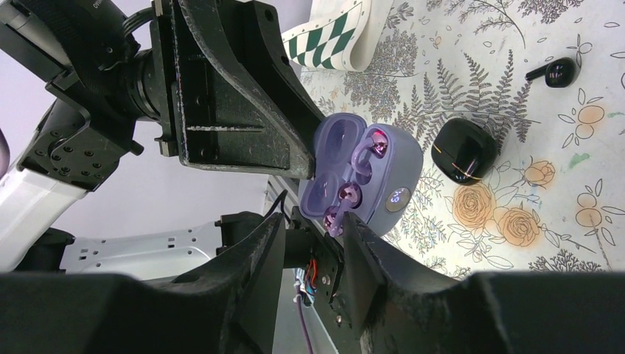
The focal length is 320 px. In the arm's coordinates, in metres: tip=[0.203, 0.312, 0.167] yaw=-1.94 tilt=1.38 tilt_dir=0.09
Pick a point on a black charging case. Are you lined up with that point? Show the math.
Black charging case: at (465, 147)
Going straight down, the gripper lands at: (391, 222)
Offset right in the picture ≈ -0.028 m (measured parallel to the ground, though from here the point appears right of the landing spot)
Offset up in the picture ≈ 0.061 m
Picture right, in the arm's axes = (cos(yaw), sin(yaw)) = (cos(-1.94), sin(-1.94)) = (-0.361, -0.933)
Picture up, in the arm's axes = (-sin(yaw), cos(yaw)) = (0.933, -0.361)
Move = offset right · picture right + offset up · picture up = -0.028 · (-0.361, -0.933) + 0.061 · (0.933, -0.361) = (0.067, 0.004) m
Goal = tip + move = (0.203, 0.312) + (0.067, 0.004) = (0.270, 0.316) m
Distance to move = √(0.067² + 0.004²) = 0.067 m
Lined up (within 0.02 m)? 0.067 ≥ 0.02, so no
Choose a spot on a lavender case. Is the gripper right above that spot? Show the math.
Lavender case: at (387, 187)
Going straight down, the gripper lands at: (391, 222)
Offset right in the picture ≈ 0.016 m
Offset up in the picture ≈ 0.015 m
Picture right, in the arm's axes = (cos(yaw), sin(yaw)) = (cos(-1.94), sin(-1.94)) = (-0.361, -0.933)
Picture up, in the arm's axes = (-sin(yaw), cos(yaw)) = (0.933, -0.361)
Move = offset right · picture right + offset up · picture up = 0.016 · (-0.361, -0.933) + 0.015 · (0.933, -0.361) = (0.008, -0.020) m
Goal = tip + move = (0.203, 0.312) + (0.008, -0.020) = (0.211, 0.292) m
Distance to move = √(0.008² + (-0.020)²) = 0.022 m
Lined up (within 0.02 m)? 0.022 ≥ 0.02, so no
